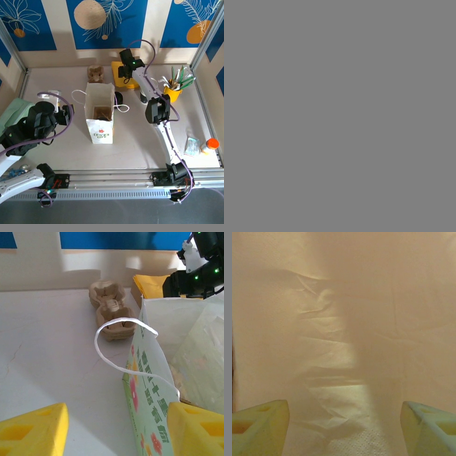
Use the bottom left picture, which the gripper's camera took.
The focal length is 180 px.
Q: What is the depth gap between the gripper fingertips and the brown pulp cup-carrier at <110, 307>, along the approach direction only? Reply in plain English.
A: Looking down the gripper's axis, the fingertips are behind the brown pulp cup-carrier at <110, 307> by 437 mm.
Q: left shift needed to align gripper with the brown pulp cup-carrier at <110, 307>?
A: Yep
